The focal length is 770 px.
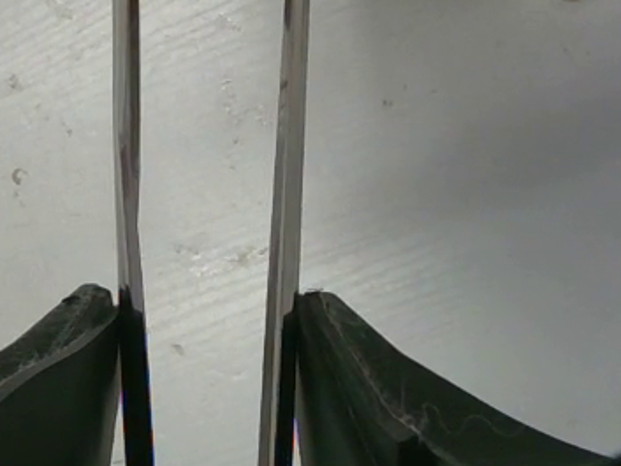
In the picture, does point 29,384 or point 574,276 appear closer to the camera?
point 29,384

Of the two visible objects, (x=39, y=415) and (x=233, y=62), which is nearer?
(x=39, y=415)

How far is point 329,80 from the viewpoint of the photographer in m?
0.252

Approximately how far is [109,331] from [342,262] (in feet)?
0.494

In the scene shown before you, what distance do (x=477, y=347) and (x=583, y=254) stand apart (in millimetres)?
47

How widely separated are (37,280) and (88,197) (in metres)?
0.041

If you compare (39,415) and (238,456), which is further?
(238,456)

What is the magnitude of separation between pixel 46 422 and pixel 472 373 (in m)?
0.209

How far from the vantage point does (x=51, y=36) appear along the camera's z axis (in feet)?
0.847

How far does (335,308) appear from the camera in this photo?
0.423 feet

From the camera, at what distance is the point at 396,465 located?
0.229 ft

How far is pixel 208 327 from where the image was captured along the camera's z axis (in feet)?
0.924

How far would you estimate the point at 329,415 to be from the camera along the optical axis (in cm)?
10.3

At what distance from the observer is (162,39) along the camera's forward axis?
0.834 ft

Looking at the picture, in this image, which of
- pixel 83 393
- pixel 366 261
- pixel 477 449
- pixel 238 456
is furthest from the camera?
pixel 238 456

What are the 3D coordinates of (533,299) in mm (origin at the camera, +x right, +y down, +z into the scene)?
(73, 22, 265)

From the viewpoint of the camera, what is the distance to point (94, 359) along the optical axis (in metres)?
0.110

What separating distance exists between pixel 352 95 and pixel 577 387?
0.409 feet

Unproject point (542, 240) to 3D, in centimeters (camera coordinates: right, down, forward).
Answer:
(7.4, 0.2, 25.9)

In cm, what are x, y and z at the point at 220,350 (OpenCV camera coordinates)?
(-3.4, 4.4, 28.4)

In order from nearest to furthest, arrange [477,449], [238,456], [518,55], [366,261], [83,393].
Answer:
[477,449]
[83,393]
[518,55]
[366,261]
[238,456]

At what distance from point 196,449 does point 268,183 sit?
110 millimetres

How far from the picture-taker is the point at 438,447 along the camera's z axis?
74 millimetres
